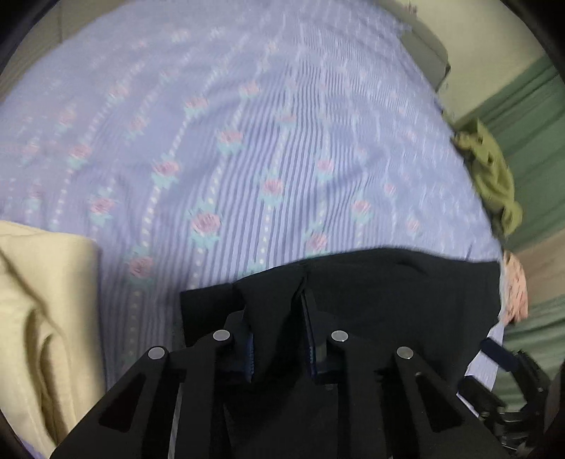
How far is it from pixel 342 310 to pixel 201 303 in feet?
0.35

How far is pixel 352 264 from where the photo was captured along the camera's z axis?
180 mm

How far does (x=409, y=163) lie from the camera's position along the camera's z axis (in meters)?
0.31

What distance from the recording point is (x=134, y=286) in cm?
13.3

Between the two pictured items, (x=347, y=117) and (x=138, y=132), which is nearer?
(x=138, y=132)

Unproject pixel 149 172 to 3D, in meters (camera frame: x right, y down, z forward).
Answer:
(-0.111, -0.059, 0.156)

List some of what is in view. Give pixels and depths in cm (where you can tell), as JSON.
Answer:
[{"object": "pants", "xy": [388, 292], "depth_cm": 18.4}, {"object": "cream garment", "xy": [39, 311]}]

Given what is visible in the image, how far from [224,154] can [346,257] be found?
14.4cm

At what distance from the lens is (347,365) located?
0.205ft

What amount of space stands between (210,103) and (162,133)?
0.07 meters

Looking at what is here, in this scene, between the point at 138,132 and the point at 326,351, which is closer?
the point at 326,351

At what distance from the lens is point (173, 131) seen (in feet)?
0.56

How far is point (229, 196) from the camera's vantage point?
177 millimetres

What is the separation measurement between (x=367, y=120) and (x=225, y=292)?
33.2cm

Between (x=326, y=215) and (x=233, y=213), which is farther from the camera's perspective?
(x=326, y=215)

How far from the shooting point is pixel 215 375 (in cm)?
6.1

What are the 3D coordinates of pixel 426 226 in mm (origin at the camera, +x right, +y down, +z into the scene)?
(227, -22, 279)

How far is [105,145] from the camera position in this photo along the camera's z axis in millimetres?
142
